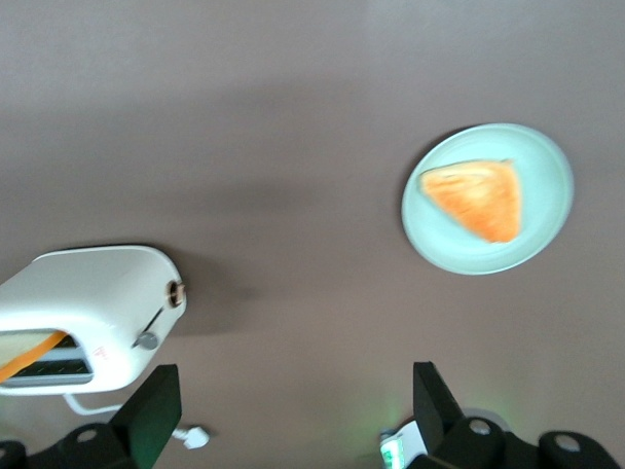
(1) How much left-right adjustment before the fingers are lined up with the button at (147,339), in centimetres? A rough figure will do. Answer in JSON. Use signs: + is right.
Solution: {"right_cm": -20}
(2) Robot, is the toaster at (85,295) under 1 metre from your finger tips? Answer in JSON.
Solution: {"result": true}
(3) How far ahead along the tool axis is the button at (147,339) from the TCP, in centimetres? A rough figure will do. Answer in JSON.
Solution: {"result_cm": 29}
